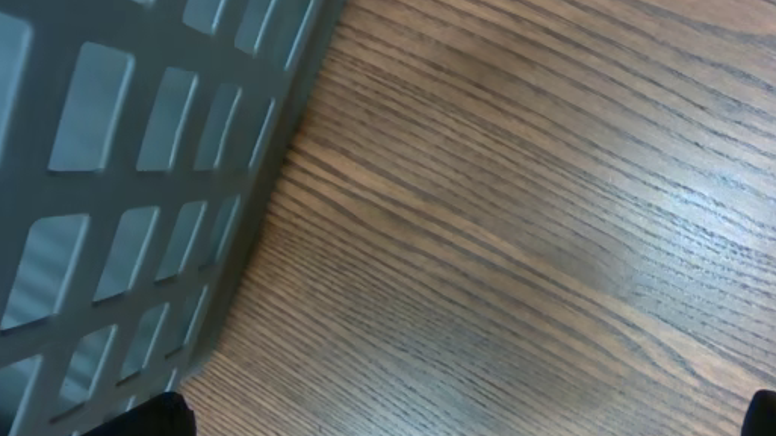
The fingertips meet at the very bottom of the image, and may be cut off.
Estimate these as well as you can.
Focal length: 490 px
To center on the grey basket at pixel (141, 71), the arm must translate left.
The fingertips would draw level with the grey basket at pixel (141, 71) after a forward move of 42 millimeters.
